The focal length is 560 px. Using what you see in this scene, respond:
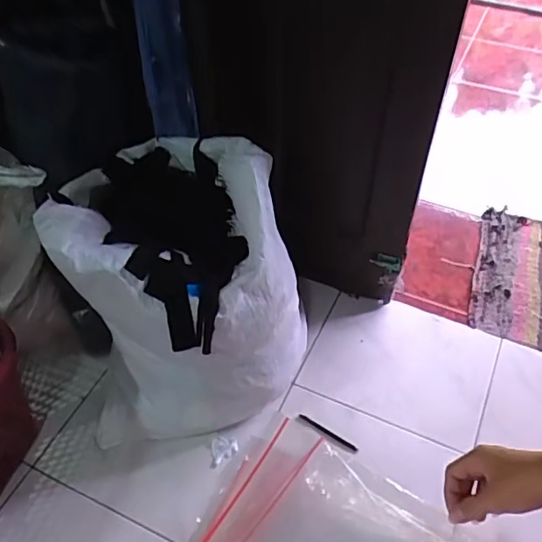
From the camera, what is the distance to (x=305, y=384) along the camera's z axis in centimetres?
121.6

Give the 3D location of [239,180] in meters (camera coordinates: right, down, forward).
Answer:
(-0.055, -0.156, 0.955)

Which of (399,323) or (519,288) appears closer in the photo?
(399,323)

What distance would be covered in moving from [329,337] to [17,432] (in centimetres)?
70.4

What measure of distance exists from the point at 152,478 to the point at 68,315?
42.3cm

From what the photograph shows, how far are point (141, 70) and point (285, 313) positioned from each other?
0.518 m

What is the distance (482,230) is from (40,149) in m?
1.221

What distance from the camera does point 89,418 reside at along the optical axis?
119.9 cm

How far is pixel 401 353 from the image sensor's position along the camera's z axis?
1.283 meters

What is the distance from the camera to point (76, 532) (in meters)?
1.038

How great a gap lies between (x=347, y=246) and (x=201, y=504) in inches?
24.70

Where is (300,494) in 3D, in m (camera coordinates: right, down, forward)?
(0.028, 0.210, 0.522)

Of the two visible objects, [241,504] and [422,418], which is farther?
[422,418]

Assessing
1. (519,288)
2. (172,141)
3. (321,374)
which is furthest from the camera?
(519,288)

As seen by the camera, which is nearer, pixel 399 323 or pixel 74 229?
pixel 74 229

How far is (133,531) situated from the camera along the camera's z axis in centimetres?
103.6

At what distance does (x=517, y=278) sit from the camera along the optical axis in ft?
5.045

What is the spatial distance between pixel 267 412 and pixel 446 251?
783 millimetres

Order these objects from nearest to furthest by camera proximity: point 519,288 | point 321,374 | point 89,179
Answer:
point 89,179 → point 321,374 → point 519,288

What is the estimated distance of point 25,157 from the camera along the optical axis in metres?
1.140

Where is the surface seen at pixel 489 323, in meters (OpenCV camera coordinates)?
(0.569, 0.135, 1.443)

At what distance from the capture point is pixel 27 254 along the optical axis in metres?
1.166

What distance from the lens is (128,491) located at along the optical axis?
1.081 m
